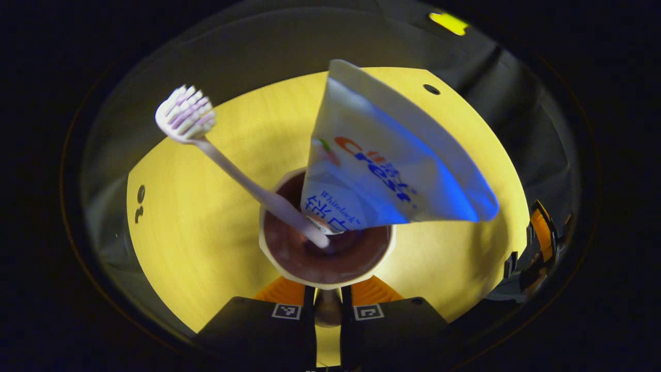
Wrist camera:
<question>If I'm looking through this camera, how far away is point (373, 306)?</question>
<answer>Close to 6.5 cm.</answer>
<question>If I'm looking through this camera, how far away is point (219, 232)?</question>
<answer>Close to 20.8 cm.</answer>
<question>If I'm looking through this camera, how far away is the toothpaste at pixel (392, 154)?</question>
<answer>Close to 4.2 cm.</answer>
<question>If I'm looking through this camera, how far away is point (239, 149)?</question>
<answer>Close to 24.5 cm.</answer>
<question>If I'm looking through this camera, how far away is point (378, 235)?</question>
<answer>Close to 9.1 cm.</answer>
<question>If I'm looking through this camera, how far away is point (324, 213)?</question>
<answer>Close to 7.8 cm.</answer>
